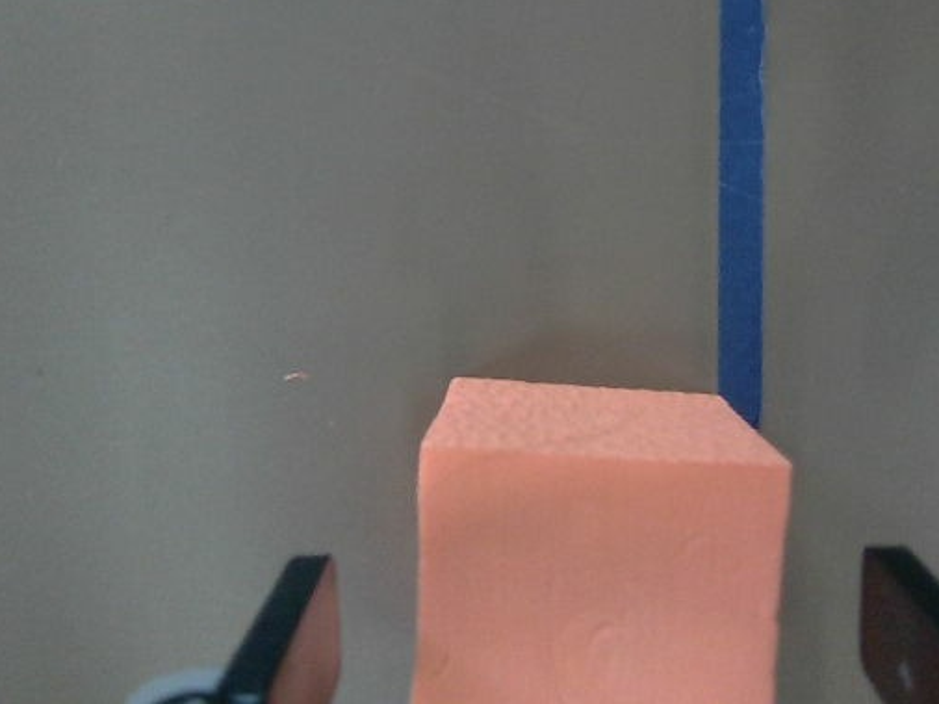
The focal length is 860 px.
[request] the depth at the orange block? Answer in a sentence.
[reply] The z-distance from the camera to the orange block is 0.130 metres.
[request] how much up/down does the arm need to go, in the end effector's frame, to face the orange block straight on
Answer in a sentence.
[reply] The TCP, moving up or down in the tool frame to center on the orange block, needs to go 0.021 metres up.
